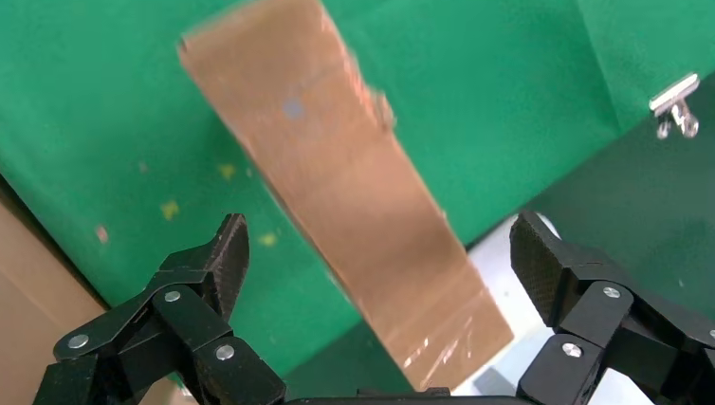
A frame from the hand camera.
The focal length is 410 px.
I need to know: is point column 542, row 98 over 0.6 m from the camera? nope
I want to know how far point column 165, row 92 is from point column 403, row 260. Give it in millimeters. Roughly 271 mm.
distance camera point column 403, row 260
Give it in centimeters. Depth: 17.6 cm.
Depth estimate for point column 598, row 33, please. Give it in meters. Roughly 0.479 m from the viewpoint.
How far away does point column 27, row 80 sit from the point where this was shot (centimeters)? The depth is 30.8 cm.
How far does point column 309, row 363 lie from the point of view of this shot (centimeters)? About 44.9 cm.
